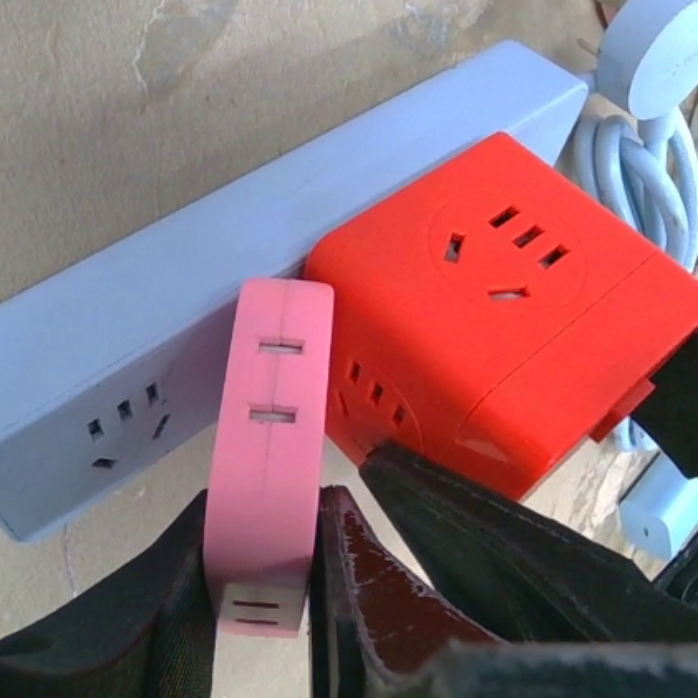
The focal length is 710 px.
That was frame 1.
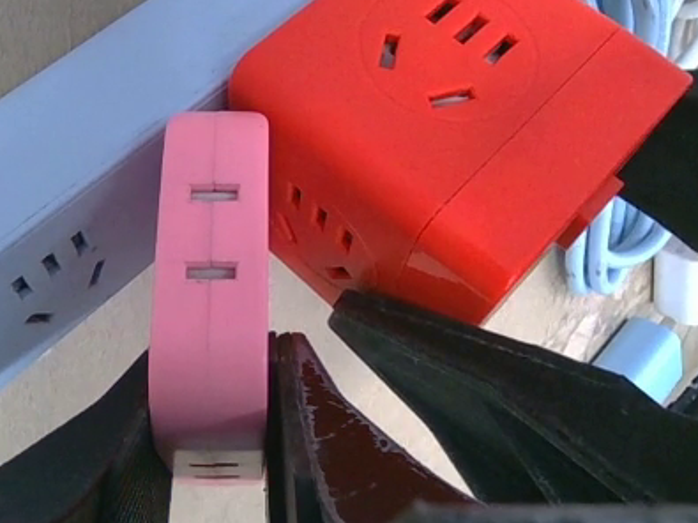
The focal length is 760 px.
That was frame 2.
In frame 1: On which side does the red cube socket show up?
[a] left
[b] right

[b]

